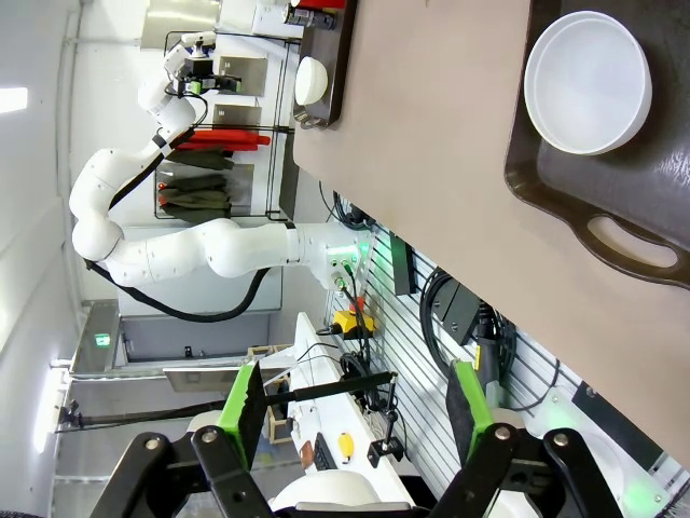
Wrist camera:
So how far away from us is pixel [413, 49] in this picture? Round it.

about 51 cm

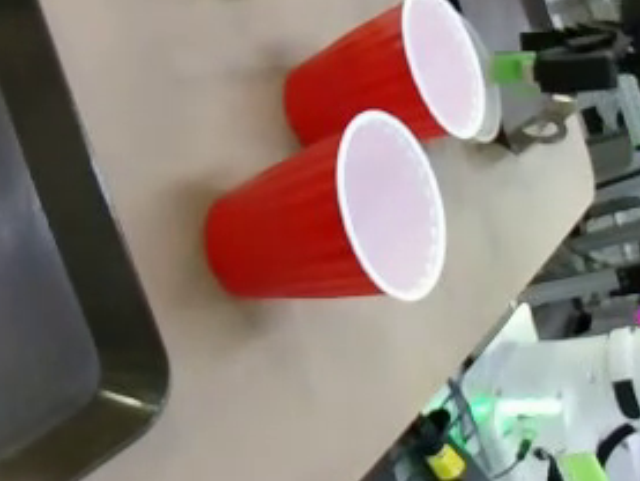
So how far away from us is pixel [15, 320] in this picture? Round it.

about 37 cm

